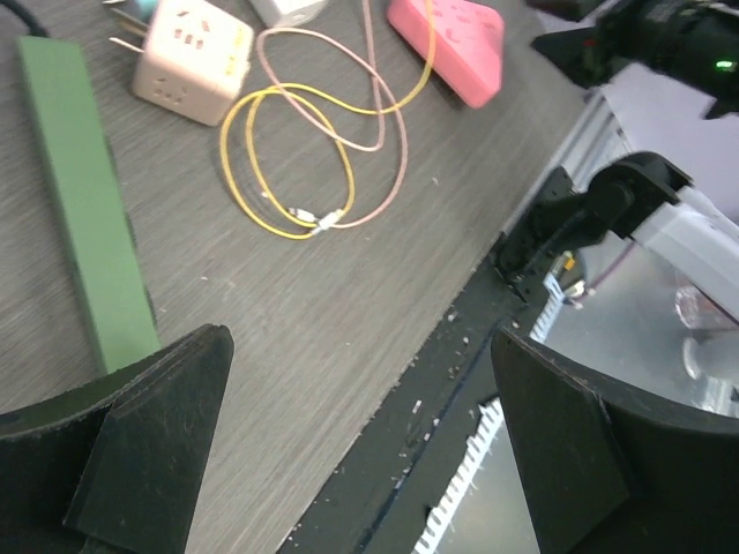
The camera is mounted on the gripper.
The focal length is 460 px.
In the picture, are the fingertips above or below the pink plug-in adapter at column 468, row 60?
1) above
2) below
2
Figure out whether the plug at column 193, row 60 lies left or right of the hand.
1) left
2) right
1
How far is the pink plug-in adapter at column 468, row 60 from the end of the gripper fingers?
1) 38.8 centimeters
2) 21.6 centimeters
1
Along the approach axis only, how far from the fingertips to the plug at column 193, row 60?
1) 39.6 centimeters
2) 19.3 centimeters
2
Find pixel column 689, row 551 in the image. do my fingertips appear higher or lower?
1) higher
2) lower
1
